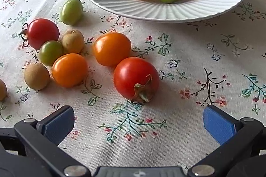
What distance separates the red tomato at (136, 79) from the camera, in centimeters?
16.6
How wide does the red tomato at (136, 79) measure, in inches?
1.5
